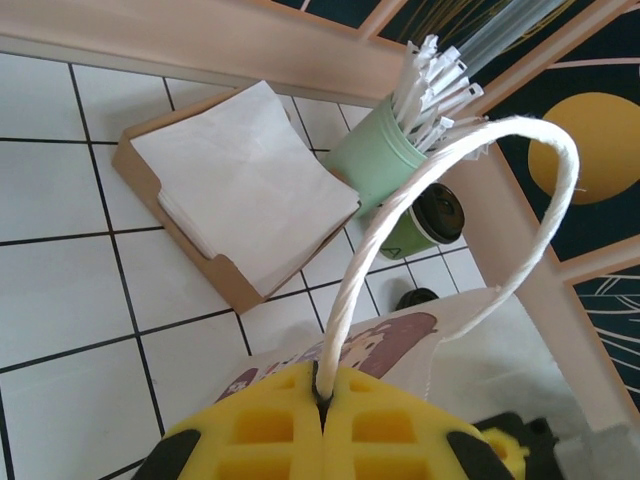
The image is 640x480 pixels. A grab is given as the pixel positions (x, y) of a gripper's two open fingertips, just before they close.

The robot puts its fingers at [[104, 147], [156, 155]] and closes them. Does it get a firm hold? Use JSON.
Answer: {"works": true}

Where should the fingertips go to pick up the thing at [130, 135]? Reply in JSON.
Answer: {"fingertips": [[107, 143], [153, 148]]}

